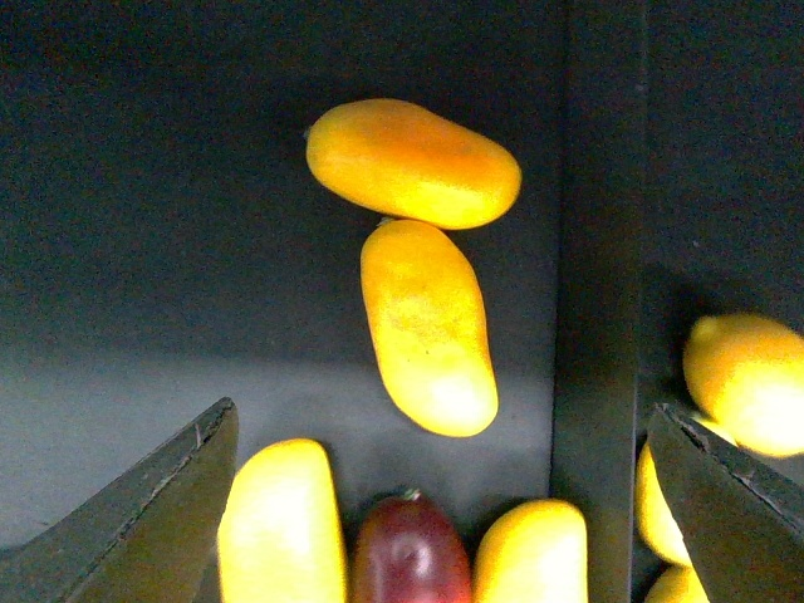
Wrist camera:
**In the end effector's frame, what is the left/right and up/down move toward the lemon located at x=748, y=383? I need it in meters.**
right by 0.171 m / down by 0.094 m

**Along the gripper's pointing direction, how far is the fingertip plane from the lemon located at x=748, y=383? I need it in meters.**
approx. 0.128 m

